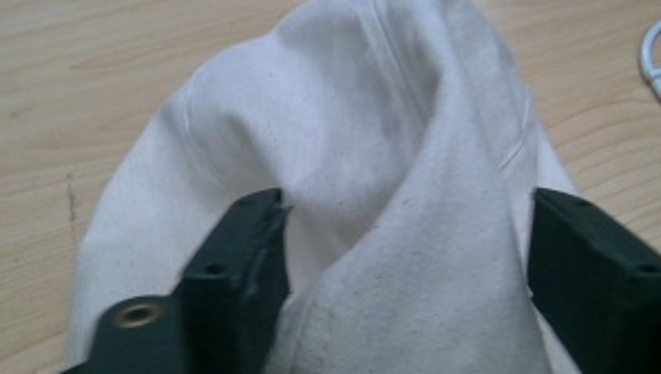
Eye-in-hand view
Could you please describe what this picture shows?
A piece of off-white fabric with stitched seams lies bunched up on a light wood-grain surface, between the two dark jaws of a gripper.
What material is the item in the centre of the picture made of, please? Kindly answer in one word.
Fabric
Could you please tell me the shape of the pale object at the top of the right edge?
The visible part of it is curved, like part of a ring or loop.
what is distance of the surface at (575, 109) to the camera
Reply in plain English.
The range from the camera to the surface at (575, 109) is 25.4 cm.
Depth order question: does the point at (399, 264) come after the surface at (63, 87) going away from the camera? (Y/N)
N
